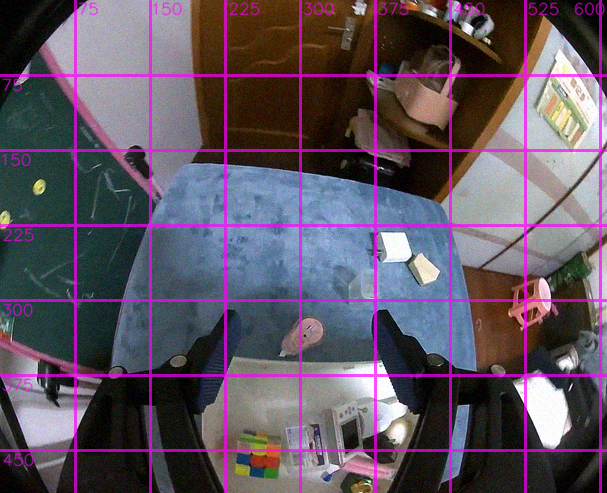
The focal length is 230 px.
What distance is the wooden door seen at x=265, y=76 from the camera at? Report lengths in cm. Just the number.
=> 96.6
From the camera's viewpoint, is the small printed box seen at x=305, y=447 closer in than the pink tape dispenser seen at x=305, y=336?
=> yes
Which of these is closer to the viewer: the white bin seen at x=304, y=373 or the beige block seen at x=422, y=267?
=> white bin
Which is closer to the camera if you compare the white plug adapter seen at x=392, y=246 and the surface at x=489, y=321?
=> white plug adapter seen at x=392, y=246
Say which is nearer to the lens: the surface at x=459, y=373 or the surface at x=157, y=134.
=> surface at x=459, y=373
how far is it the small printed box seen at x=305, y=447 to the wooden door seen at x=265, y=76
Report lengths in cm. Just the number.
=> 142.0
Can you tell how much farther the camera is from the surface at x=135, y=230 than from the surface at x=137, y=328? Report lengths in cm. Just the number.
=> 18.5
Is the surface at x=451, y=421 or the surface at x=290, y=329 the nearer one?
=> surface at x=451, y=421
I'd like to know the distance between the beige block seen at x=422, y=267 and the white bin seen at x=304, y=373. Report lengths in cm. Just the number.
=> 28.2
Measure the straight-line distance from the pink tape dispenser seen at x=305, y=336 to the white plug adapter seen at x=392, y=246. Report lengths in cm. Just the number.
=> 22.0
